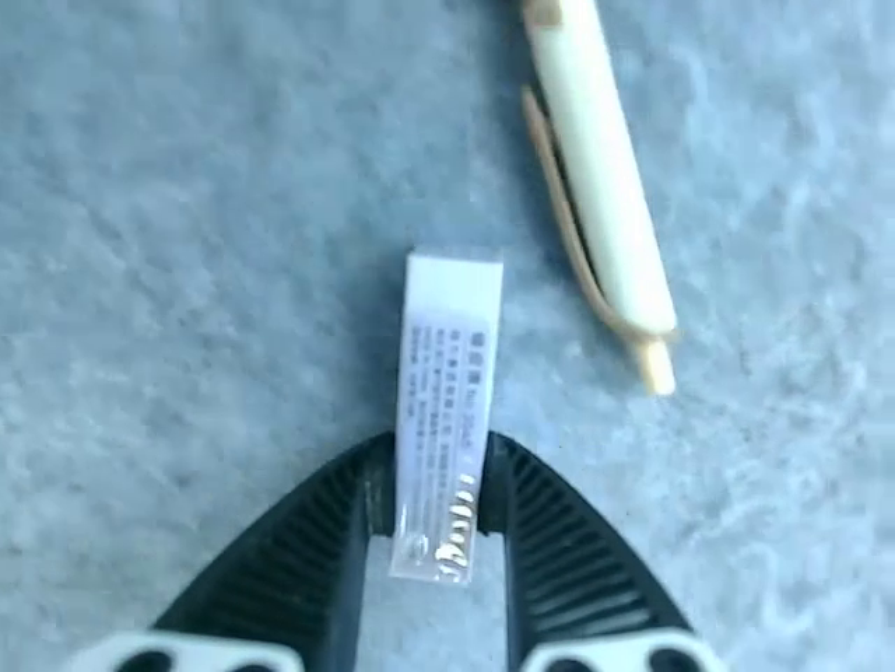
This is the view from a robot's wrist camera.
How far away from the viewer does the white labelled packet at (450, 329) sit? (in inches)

3.9 inches

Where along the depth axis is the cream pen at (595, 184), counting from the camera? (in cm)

10.0 centimeters

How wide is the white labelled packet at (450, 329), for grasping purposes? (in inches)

0.6 inches

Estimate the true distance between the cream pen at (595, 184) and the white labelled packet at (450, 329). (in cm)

3.2 centimeters

